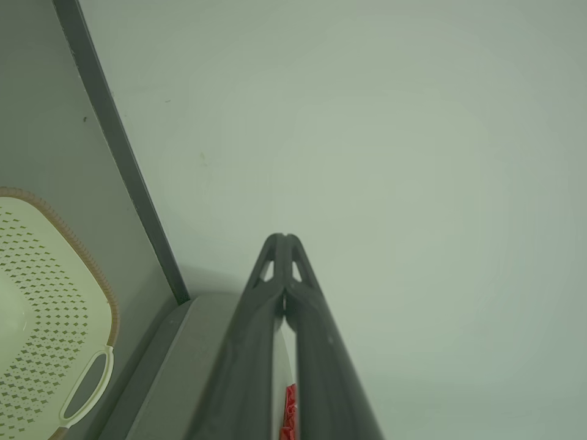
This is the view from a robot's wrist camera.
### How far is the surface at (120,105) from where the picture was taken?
56.9 cm

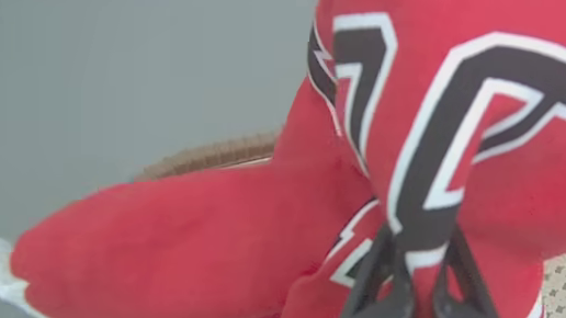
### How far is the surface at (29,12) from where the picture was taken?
46.4 cm

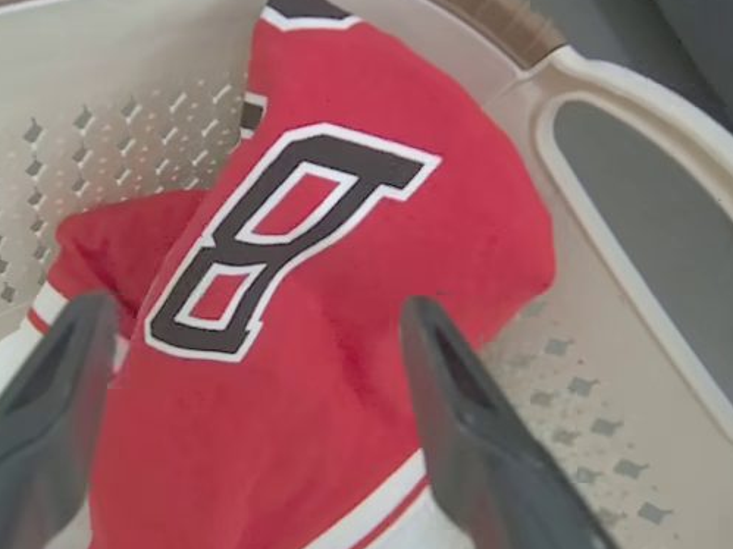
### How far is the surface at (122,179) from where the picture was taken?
20.4 cm

